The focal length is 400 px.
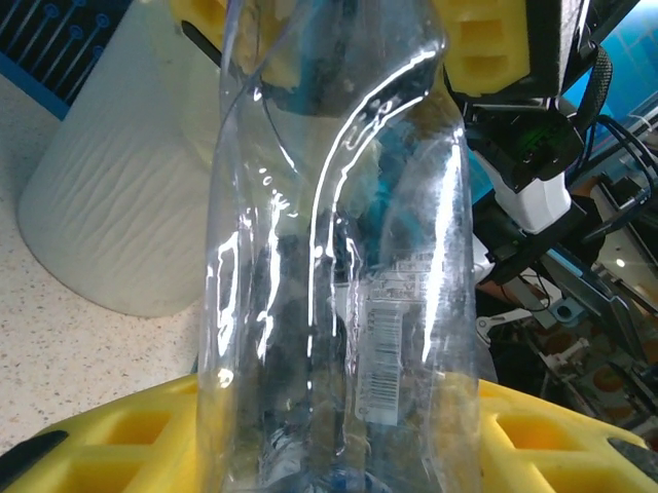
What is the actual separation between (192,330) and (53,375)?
0.163 metres

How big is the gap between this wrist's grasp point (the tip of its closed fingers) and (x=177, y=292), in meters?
0.359

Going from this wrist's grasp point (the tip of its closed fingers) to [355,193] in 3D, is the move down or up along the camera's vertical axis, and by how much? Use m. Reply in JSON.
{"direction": "up", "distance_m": 0.041}

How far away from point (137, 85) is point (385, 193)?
321 mm

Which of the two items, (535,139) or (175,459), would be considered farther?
(535,139)

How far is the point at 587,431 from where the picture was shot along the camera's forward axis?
6.4 centimetres

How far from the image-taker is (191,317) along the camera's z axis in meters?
0.481

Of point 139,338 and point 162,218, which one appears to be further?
point 139,338

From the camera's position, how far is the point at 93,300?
0.386 metres

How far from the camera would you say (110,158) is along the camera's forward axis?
0.329 metres

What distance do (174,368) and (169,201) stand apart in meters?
0.182

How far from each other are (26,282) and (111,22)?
1.338ft

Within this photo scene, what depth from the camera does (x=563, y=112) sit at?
0.785ft

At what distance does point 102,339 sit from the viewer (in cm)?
37.0

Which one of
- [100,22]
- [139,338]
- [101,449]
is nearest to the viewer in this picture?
[101,449]

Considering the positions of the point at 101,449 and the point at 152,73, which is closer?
the point at 101,449

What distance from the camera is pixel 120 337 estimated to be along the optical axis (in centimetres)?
38.7

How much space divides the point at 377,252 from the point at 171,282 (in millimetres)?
381

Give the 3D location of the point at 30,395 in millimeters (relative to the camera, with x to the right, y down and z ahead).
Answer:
(-222, 111, 294)

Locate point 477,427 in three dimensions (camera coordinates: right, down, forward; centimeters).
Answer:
(2.5, 3.0, 6.6)

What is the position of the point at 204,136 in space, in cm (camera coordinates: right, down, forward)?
(-9.5, -8.3, 30.3)

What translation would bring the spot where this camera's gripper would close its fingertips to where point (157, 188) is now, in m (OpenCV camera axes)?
(-0.142, -0.082, 0.235)

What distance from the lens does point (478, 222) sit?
17.74 inches

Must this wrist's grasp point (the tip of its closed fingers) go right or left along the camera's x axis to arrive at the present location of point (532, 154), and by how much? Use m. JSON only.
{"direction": "right", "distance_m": 0.122}

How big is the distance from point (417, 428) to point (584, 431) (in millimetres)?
35

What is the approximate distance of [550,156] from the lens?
0.241 m

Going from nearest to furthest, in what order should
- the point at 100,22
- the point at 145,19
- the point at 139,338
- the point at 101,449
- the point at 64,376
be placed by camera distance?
1. the point at 101,449
2. the point at 145,19
3. the point at 64,376
4. the point at 139,338
5. the point at 100,22
